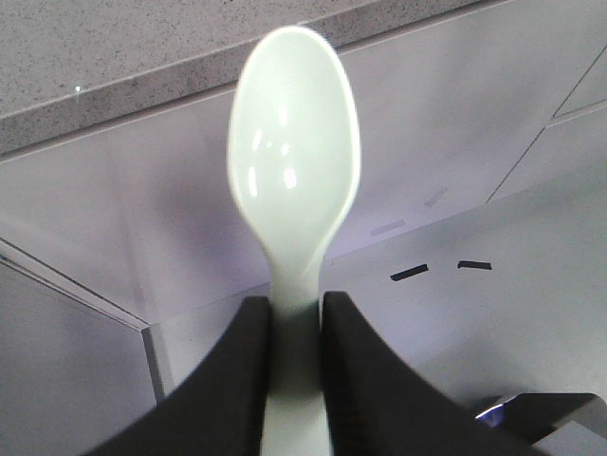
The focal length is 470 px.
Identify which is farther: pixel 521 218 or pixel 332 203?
pixel 521 218

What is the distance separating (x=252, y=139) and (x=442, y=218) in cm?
106.7

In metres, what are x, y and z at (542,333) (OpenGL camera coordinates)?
(0.590, -0.292, -1.107)

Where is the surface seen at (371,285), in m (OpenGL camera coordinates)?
(0.202, -0.190, -1.169)

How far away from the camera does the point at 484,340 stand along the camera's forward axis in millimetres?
1108

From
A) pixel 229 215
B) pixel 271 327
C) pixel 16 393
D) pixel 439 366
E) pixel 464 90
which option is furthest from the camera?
pixel 439 366

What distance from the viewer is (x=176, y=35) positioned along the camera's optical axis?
388 millimetres

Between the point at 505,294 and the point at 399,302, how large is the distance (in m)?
0.256

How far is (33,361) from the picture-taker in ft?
1.922

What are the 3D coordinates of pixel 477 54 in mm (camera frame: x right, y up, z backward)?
(216, 178, -544)

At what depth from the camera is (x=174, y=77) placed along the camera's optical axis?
394mm

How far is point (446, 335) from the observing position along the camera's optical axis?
1116 mm

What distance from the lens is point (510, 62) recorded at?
1.919 ft

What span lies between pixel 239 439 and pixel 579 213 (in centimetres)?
138.0

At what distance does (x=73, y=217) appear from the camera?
1.784ft

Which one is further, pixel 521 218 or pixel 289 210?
pixel 521 218

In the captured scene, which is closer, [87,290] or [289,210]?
[289,210]

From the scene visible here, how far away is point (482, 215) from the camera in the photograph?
4.028 feet

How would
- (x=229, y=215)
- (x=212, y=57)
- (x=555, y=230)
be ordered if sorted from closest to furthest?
(x=212, y=57) → (x=229, y=215) → (x=555, y=230)

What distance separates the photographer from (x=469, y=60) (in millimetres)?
548

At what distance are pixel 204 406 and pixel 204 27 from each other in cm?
37.1

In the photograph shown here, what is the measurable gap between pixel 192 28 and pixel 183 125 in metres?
0.101

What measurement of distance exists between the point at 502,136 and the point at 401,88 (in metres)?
0.340
